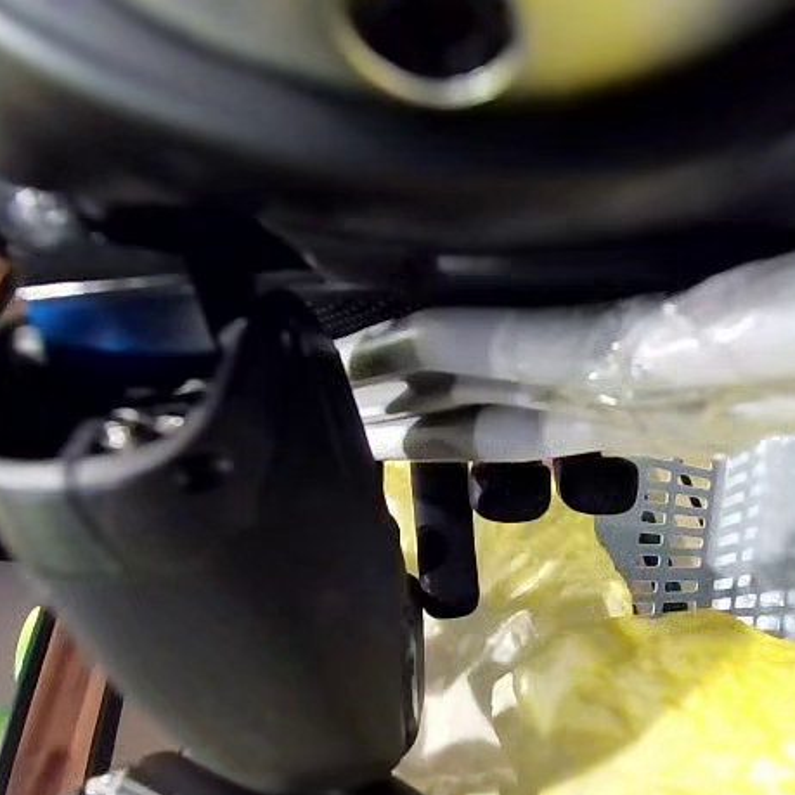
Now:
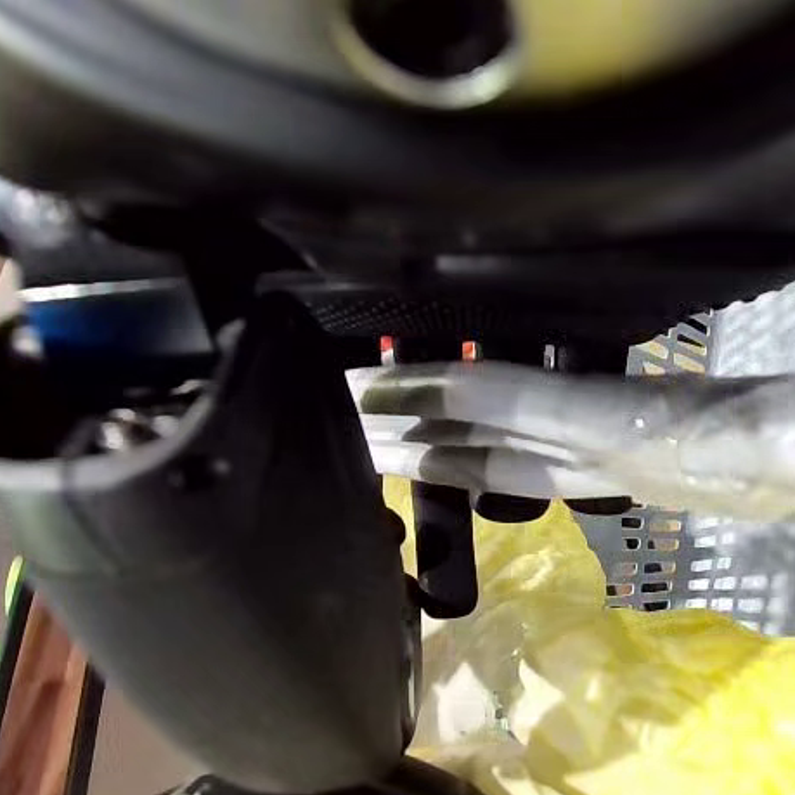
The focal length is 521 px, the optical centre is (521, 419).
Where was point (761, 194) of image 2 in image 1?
on the gripper
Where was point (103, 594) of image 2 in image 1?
on the gripper
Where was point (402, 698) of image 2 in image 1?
on the gripper
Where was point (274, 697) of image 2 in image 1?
on the gripper
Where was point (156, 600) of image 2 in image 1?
on the gripper
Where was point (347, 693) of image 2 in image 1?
on the gripper
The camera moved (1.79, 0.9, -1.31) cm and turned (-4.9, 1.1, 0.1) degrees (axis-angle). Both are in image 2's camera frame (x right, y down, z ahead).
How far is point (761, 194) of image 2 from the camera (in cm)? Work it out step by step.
In image 1: it moves with the camera, so can't triangulate
Estimated depth ≈ 5.2 cm
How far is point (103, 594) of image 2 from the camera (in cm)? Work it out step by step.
In image 1: it moves with the camera, so can't triangulate
Estimated depth ≈ 4.7 cm
